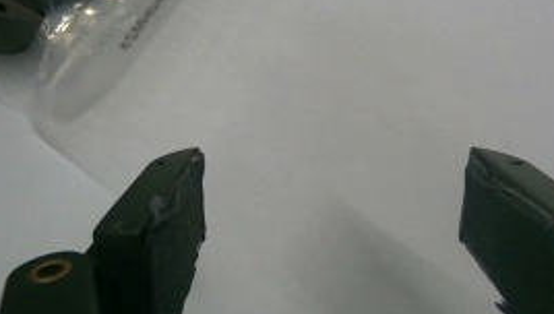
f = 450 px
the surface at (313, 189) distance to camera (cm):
14.6
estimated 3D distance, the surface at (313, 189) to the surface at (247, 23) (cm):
7.3
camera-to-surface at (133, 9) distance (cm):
18.2
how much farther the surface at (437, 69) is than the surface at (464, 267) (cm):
3.0
